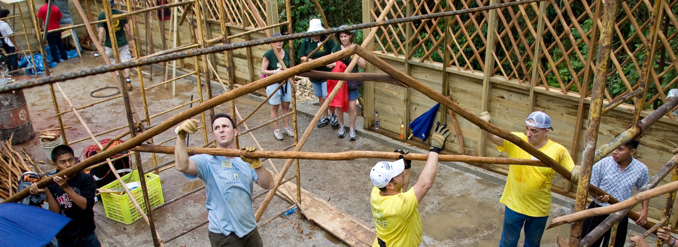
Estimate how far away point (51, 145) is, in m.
6.145
